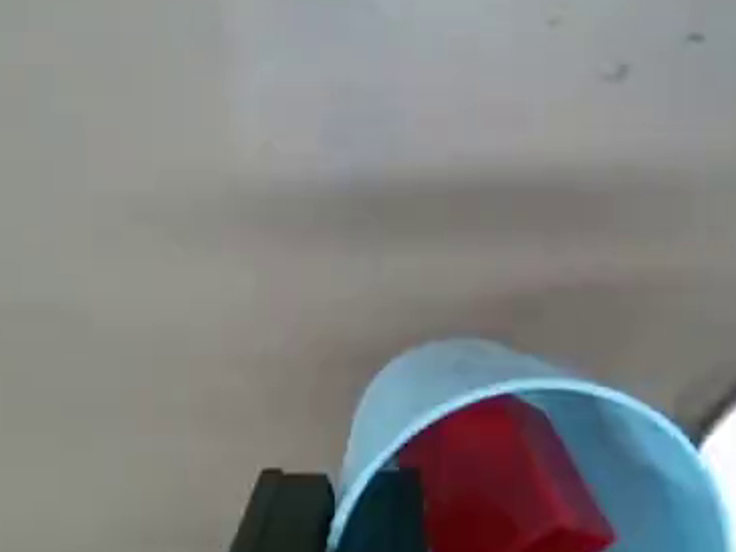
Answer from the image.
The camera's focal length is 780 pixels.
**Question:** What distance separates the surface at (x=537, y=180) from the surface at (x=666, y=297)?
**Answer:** 82 millimetres

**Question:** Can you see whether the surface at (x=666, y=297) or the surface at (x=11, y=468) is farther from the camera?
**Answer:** the surface at (x=11, y=468)

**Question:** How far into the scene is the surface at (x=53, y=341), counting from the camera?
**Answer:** 395 millimetres

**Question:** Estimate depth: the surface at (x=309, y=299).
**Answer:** 377 millimetres

